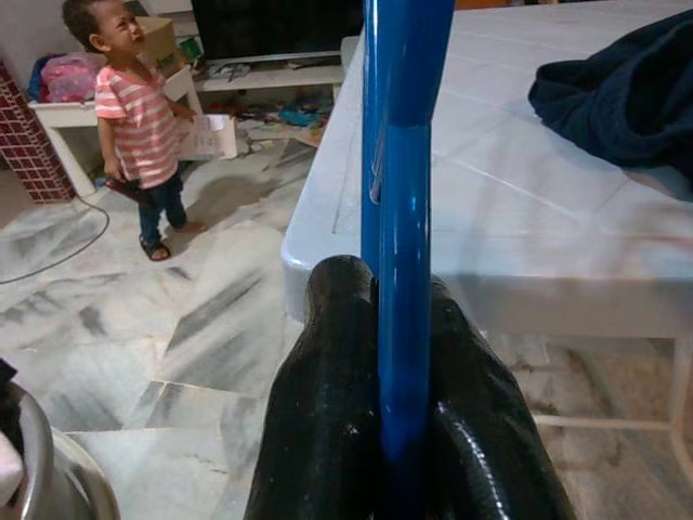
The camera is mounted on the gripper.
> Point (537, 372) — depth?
~38.6 inches.
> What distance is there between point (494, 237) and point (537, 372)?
~33.7 inches.
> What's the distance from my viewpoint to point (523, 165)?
~12.0 inches.
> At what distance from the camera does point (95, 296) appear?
~50.7 inches.
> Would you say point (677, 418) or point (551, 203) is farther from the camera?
Point (677, 418).
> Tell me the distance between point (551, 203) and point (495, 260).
~2.9 inches.
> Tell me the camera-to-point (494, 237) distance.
~9.4 inches.
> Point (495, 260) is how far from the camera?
~8.8 inches.
